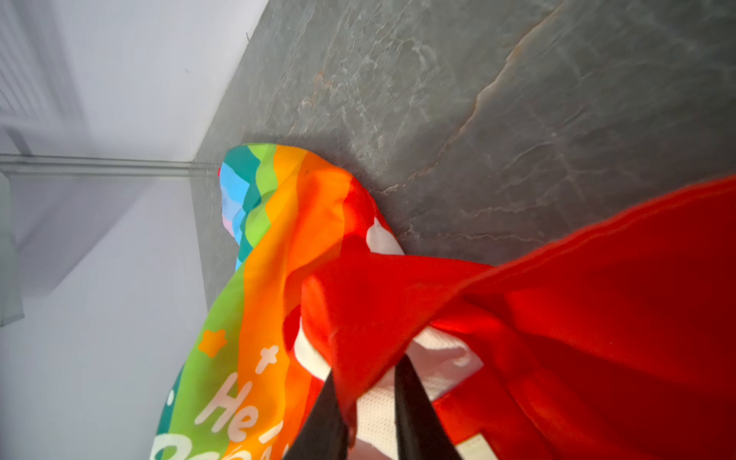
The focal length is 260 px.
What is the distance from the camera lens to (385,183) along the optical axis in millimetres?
158

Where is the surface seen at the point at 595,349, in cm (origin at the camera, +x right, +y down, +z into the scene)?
(7.3, 3.9, 8.4)

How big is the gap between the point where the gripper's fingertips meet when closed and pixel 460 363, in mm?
39

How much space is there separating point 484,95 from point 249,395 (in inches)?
8.41

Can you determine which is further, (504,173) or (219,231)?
(219,231)

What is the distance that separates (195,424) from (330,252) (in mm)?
130

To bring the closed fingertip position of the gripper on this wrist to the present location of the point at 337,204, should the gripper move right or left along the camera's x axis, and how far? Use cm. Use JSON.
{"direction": "left", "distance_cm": 2.2}

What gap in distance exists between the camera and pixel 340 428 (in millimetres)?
64

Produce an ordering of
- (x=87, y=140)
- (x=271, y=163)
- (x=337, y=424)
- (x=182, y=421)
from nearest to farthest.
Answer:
(x=337, y=424), (x=182, y=421), (x=271, y=163), (x=87, y=140)

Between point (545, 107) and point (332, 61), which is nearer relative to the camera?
point (545, 107)

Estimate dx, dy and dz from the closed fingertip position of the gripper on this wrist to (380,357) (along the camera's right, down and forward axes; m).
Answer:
(0.004, -0.012, -0.017)

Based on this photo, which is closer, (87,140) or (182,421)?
(182,421)

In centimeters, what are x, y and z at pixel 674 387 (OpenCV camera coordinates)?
(8.5, 4.4, 7.3)

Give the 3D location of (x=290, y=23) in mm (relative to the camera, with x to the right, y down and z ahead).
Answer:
(-71, -161, 223)

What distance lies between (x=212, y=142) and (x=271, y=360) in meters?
0.42

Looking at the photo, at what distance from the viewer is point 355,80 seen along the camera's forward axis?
0.17 m

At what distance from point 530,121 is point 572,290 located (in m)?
0.06

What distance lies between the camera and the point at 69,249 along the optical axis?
0.56 m

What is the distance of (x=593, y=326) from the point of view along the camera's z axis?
0.276ft

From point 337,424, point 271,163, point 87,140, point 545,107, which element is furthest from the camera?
point 87,140

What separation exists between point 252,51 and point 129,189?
1.936 ft

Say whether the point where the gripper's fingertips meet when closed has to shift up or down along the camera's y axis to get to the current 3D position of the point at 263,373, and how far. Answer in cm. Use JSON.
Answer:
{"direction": "down", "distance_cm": 4.6}

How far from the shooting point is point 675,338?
0.07m

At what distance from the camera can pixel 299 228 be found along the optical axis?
0.571 feet

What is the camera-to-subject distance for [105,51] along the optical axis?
0.33m

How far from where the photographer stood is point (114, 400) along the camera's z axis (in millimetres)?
566

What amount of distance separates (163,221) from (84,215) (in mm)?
138
